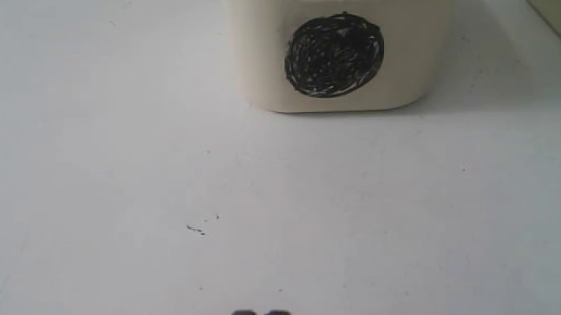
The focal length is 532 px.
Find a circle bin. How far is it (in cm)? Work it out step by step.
Position in the image: (418, 47)
Edge pixels: (230, 42), (443, 42)
Apparent size = 443 − 230 = 213 px
True size ≈ 14.4 cm
Depth = focal length × true size / apparent size = 532 × 14.4 / 213 = 36.0 cm
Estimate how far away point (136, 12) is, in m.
0.55
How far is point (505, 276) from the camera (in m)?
0.28
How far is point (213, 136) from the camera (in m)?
0.39
